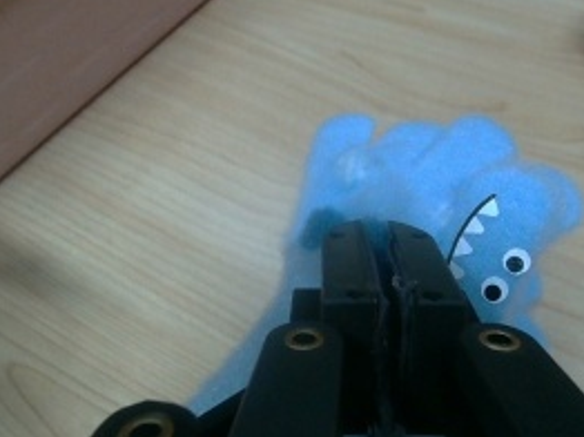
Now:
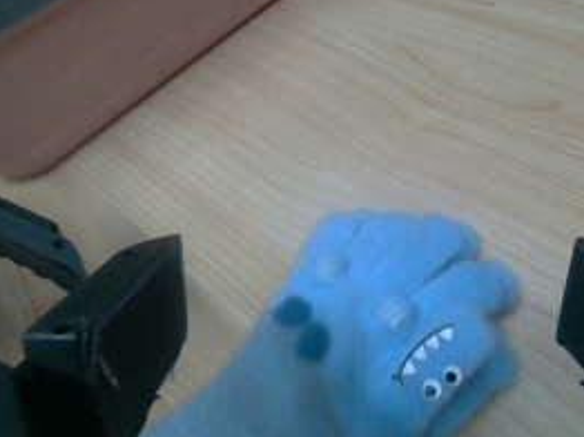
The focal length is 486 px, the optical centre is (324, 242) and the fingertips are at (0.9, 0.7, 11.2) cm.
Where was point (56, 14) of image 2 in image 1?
out of view
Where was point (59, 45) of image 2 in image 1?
out of view
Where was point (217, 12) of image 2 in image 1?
[142, 22]
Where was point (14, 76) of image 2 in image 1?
out of view
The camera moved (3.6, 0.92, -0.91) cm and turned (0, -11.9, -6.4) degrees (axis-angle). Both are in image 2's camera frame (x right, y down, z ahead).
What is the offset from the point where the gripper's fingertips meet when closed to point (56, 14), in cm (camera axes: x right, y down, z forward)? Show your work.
Same point in image 1: out of view, so can't triangulate
Depth ~ 23.2 cm
Right of the camera ~ -12.9 cm
Down from the camera ~ -11.0 cm
Offset = (right, down, depth) - fingertips = (-12.9, -11.0, 23.2) - (0.9, 0.7, 11.2) = (-13.8, -11.7, 12.0) cm
Between the fingers? no
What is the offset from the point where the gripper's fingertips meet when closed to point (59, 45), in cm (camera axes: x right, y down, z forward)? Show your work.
Same point in image 1: out of view, so can't triangulate
Depth ~ 24.1 cm
Right of the camera ~ -13.3 cm
Down from the camera ~ -9.9 cm
Offset = (right, down, depth) - fingertips = (-13.3, -9.9, 24.1) - (0.9, 0.7, 11.2) = (-14.2, -10.6, 12.9) cm
Between the fingers? no
